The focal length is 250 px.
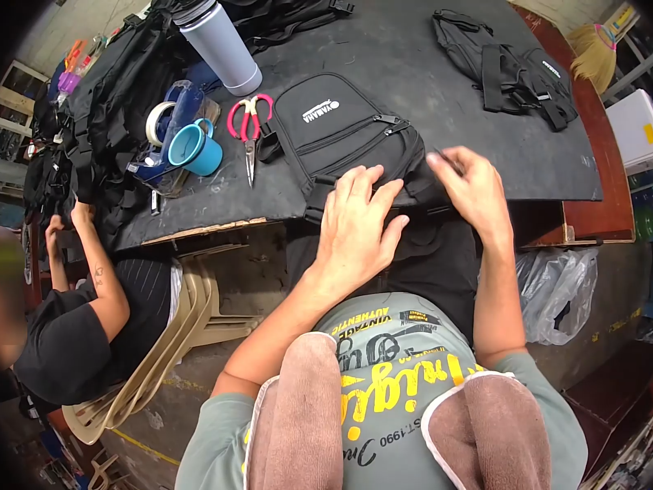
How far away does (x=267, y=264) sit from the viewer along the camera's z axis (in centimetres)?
125.4

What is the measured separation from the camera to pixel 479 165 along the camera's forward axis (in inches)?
10.54

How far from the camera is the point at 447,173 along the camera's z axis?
294 millimetres

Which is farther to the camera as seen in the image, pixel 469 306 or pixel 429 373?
pixel 469 306

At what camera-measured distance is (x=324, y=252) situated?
309 mm

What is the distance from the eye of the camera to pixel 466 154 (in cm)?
28.9

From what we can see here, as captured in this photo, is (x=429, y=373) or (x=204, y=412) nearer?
(x=429, y=373)

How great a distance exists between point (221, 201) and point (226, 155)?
91 millimetres

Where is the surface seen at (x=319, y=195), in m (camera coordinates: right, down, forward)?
(-0.010, -0.072, 0.365)

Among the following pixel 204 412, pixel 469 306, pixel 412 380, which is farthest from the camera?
pixel 469 306

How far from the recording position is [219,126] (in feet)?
1.421

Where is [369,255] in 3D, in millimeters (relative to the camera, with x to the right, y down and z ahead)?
(50, 13, 292)

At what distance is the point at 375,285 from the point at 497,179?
302 millimetres

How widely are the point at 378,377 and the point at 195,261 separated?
2.500 feet

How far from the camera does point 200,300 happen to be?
750 mm

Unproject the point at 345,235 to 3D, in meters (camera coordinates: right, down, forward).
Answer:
(0.022, -0.011, 0.292)

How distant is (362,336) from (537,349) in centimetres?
144.6

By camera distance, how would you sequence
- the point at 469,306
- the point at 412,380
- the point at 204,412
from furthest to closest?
the point at 469,306, the point at 204,412, the point at 412,380

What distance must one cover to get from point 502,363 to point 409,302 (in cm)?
18.6

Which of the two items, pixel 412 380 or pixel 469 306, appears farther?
pixel 469 306

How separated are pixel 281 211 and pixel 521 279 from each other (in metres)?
0.783

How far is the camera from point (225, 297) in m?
1.313

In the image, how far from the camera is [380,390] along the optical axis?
0.229 meters
